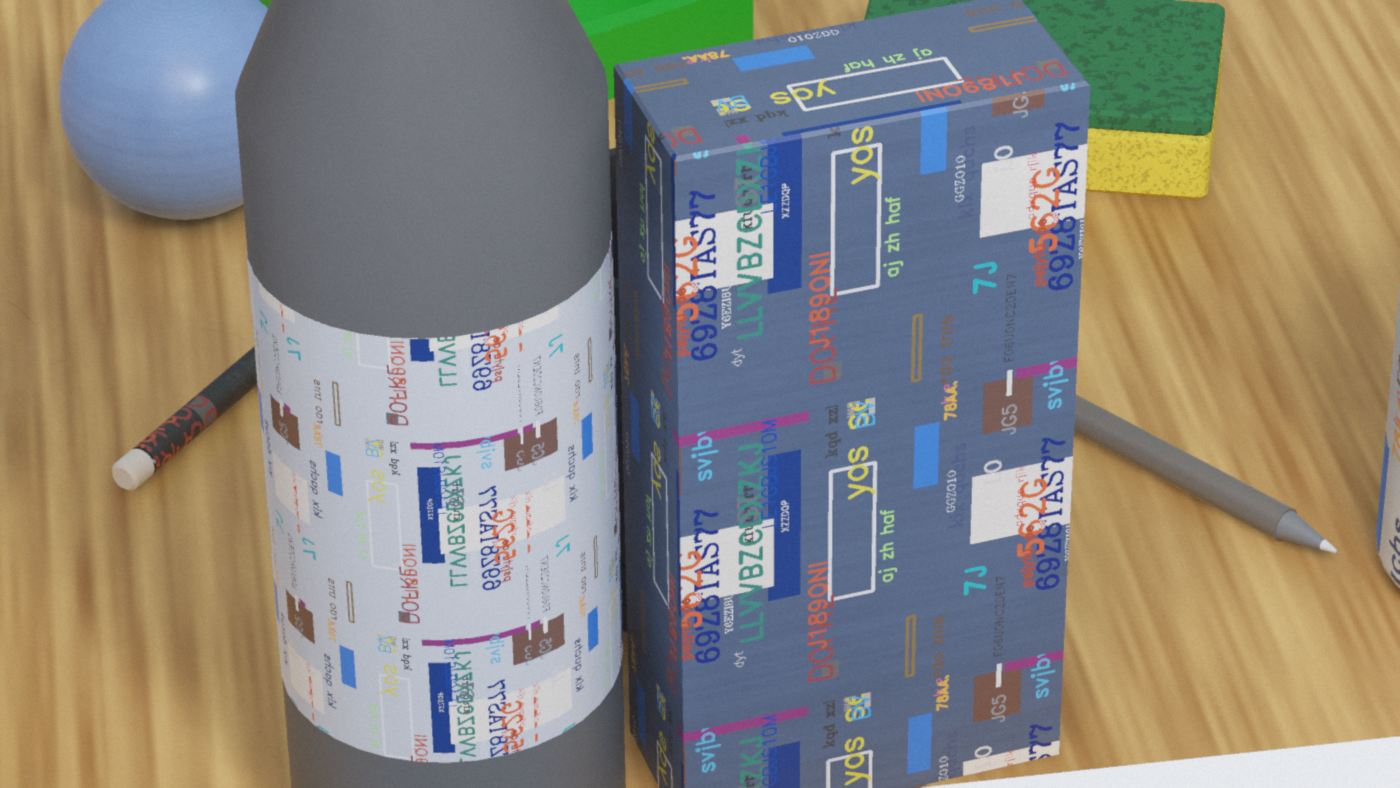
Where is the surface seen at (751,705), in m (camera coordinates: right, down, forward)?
(0.011, 0.069, 0.968)

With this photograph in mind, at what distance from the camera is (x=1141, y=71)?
120.8cm

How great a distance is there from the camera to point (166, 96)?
1.156 metres

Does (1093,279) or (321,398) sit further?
(1093,279)

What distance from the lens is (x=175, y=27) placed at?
1161mm

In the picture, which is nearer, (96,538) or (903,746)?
(903,746)

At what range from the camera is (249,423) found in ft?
3.675

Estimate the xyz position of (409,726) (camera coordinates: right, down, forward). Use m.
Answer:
(-0.062, 0.071, 0.940)

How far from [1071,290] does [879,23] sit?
7.0 cm

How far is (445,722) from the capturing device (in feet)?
3.078

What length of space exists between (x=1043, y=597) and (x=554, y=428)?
0.440ft

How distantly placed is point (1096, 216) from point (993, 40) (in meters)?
0.283

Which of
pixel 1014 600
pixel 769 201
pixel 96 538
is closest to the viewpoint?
pixel 769 201

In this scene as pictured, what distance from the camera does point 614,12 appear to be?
1286 millimetres

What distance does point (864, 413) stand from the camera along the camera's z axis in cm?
93.3

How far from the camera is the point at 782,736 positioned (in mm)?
976

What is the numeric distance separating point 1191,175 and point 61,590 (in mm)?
337
